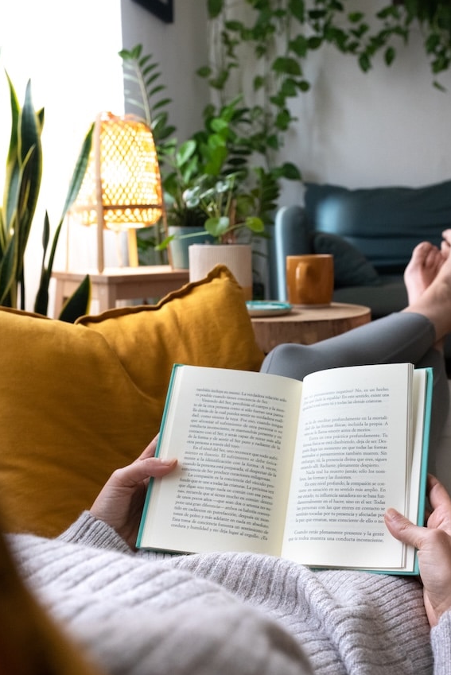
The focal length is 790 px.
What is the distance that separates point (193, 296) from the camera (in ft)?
3.86

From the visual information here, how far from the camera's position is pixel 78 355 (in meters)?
0.99

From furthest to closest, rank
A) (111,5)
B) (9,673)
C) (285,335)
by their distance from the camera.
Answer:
(111,5)
(285,335)
(9,673)

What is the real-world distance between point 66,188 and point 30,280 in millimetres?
319

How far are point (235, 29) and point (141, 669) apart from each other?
3981mm

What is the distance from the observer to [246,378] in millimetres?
906

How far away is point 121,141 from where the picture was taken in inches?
89.3

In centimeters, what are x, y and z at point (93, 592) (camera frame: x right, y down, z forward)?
(-6, 12, 36)

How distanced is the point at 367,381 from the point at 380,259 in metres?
2.88

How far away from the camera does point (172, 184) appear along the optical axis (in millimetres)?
2721

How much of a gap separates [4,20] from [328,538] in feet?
6.38

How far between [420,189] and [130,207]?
192 cm

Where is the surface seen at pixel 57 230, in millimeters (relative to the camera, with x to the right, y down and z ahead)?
(-361, -231, 1720)

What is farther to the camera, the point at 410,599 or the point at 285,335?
the point at 285,335

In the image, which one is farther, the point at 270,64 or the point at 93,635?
the point at 270,64

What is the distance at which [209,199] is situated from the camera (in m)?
2.16

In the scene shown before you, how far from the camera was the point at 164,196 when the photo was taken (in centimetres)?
277

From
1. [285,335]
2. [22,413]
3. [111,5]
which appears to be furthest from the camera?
[111,5]

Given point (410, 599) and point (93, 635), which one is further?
point (410, 599)

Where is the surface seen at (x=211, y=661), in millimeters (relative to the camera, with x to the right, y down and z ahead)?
(-5, 116, 283)

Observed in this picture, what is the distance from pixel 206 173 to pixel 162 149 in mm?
267

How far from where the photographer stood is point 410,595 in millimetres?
754

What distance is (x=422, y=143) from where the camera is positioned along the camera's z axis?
405 centimetres
